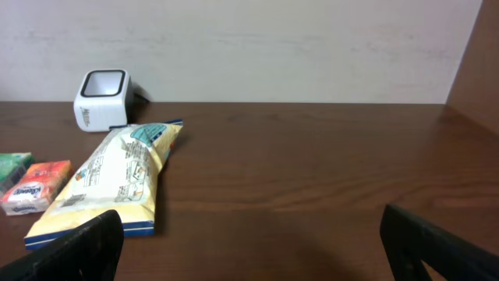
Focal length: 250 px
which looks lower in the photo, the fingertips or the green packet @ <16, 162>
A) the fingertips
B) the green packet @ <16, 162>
A)
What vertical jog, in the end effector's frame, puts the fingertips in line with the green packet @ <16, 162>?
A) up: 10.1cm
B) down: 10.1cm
B)
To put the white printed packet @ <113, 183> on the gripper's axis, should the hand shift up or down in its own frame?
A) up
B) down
B)
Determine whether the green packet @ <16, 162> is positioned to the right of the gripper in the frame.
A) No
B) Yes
A)
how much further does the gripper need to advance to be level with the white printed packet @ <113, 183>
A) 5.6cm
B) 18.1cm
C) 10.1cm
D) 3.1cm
B)
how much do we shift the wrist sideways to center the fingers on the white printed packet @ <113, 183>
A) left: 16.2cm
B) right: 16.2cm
A)
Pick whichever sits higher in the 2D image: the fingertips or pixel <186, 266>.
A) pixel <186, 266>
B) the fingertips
B)
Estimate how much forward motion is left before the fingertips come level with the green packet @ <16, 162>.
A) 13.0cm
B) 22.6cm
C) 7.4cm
B)
